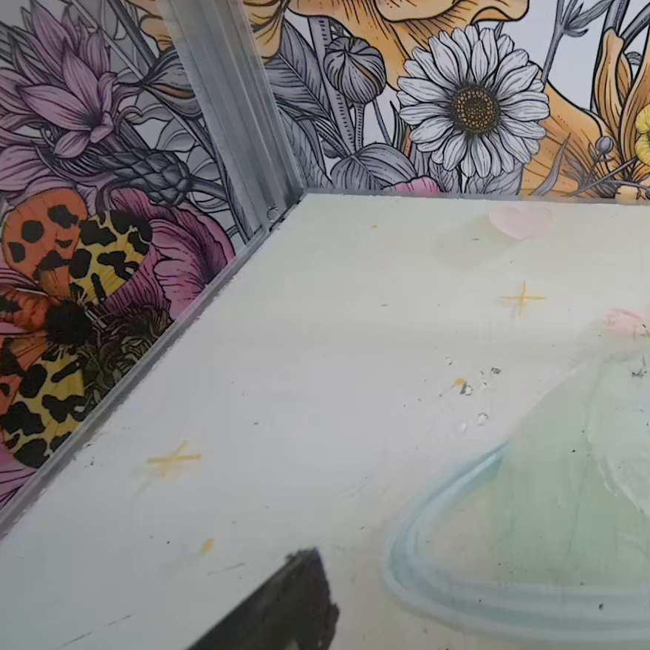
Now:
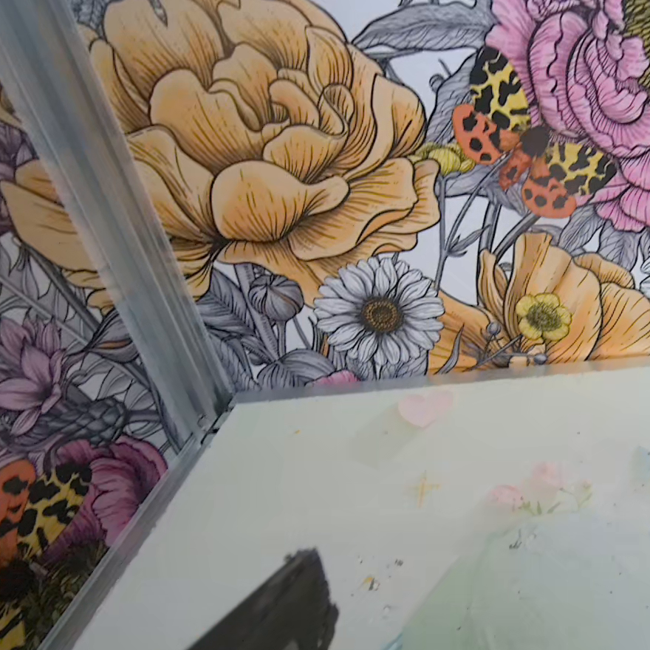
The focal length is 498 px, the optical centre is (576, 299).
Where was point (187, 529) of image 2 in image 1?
[253, 305]
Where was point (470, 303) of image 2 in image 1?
[582, 105]
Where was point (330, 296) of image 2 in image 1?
[417, 76]
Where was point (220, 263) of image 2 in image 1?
[292, 13]
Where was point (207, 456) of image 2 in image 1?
[271, 240]
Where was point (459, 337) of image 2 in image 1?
[561, 151]
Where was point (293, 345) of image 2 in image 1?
[372, 137]
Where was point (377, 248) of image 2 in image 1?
[477, 13]
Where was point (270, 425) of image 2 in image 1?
[345, 217]
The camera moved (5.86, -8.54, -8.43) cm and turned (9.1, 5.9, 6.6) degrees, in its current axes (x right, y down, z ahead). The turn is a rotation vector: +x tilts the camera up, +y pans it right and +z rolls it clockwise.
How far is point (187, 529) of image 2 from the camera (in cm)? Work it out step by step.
Same point in image 1: (253, 305)
Lens distortion: small, but non-square pixels can throw off triangulation
Depth by eye ≈ 37.8 cm
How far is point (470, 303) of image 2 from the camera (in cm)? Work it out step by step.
Same point in image 1: (582, 105)
Lens distortion: small, but non-square pixels can throw off triangulation
Depth by eye ≈ 52.0 cm
